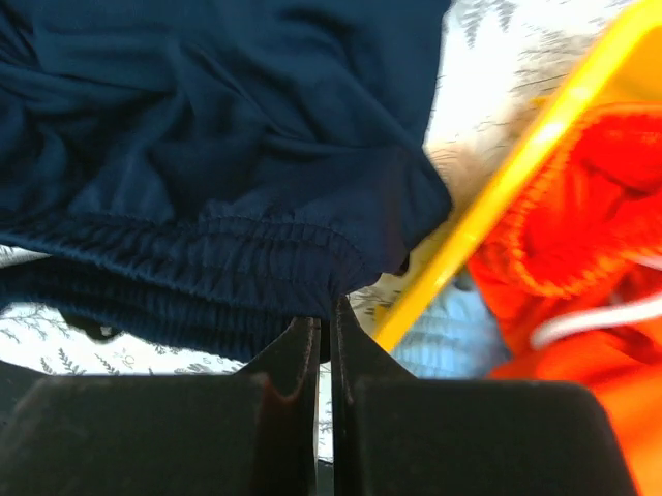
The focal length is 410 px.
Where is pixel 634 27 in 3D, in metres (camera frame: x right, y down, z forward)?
(0.121, -0.090, 0.160)

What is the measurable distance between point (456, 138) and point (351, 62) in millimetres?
75

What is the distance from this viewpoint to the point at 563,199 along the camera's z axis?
210 millimetres

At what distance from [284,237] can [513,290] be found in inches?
5.02

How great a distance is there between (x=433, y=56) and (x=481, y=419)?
0.701 feet

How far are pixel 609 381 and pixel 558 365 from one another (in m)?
0.019

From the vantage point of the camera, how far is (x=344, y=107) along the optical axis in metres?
0.218

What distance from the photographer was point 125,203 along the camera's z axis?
8.27 inches

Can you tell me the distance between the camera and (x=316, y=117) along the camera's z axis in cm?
22.2

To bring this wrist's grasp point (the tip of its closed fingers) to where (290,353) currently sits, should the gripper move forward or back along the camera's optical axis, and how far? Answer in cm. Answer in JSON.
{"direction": "back", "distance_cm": 6.0}

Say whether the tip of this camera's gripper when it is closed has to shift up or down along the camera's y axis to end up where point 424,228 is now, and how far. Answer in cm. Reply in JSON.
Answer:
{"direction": "up", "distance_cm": 3.1}

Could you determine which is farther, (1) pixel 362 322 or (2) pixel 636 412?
(1) pixel 362 322

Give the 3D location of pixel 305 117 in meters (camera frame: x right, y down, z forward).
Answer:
(-0.014, -0.075, 0.224)

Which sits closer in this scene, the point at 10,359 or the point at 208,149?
the point at 208,149

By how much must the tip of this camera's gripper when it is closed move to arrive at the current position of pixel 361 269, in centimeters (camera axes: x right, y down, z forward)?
(1.3, -1.2, 1.4)

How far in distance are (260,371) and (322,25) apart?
0.631 feet

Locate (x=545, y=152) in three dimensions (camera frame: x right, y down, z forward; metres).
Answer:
(0.094, -0.044, 0.176)

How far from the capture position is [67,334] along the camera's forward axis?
308mm

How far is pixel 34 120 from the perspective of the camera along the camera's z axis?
0.229 metres

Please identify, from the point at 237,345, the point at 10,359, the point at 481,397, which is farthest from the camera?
the point at 10,359

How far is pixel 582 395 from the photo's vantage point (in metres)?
0.034

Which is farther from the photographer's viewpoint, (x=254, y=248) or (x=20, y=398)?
(x=20, y=398)

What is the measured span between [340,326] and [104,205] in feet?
0.551

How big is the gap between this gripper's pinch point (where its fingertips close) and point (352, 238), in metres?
0.029

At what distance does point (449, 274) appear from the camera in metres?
0.199

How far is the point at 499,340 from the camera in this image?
222 mm

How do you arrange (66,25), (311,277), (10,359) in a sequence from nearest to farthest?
(311,277)
(66,25)
(10,359)
